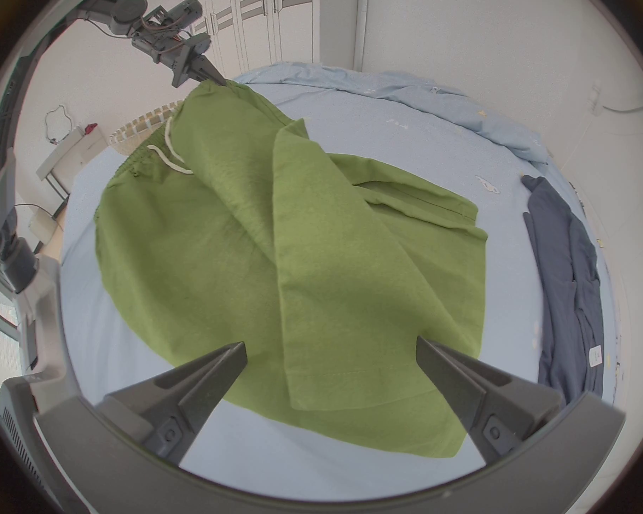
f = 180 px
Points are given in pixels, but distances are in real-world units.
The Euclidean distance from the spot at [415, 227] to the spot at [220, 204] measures 20.2 centimetres.
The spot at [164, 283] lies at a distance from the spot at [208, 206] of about 9.3 centimetres.
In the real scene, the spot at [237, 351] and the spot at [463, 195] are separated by 30.6 centimetres, point to point.
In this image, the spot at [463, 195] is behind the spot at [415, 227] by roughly 4.2 centimetres.
